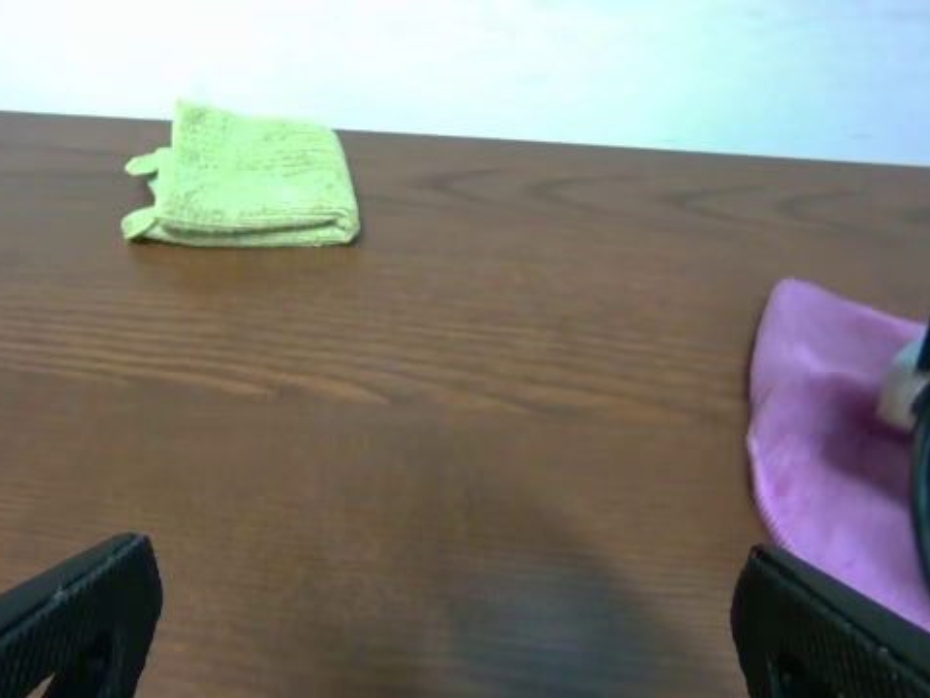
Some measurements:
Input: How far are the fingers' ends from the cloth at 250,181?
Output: 39.3cm
